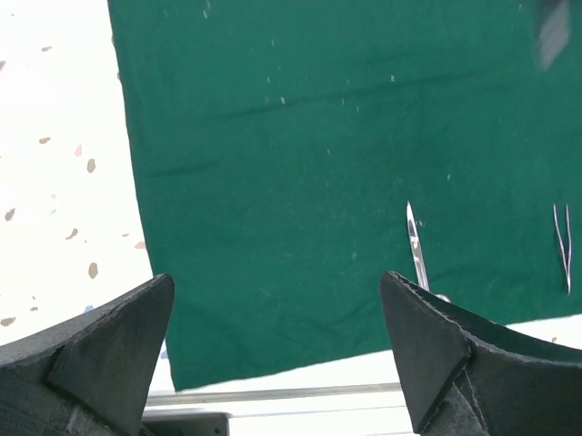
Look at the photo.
### Ranking the spot at column 352, row 417 and the spot at column 120, row 412 by distance from the camera, which comes out farther?
spot at column 352, row 417

### Please determine how far apart the spot at column 299, row 173 and the spot at column 552, row 134 are. Answer in m. Number only.
0.298

### What distance separates the spot at column 349, row 234 from the camera, in m? Number only.
0.398

### Give an estimate of the distance between the spot at column 204, row 33 and the spot at column 349, row 234. Answer in m. Number only.
0.287

### Where along the depth axis is the spot at column 299, row 173, counting from the camera, in m? Number only.
0.401

### How far does the spot at column 204, row 33 lie from the point of view of this shot, in m? Number only.
0.407

### Straight-line distance, the spot at column 120, row 412 to the spot at column 352, row 417, in m? Number only.
0.349

### Give the depth of the spot at column 552, row 134 relative to the camera. Answer in m. Number only.
0.407

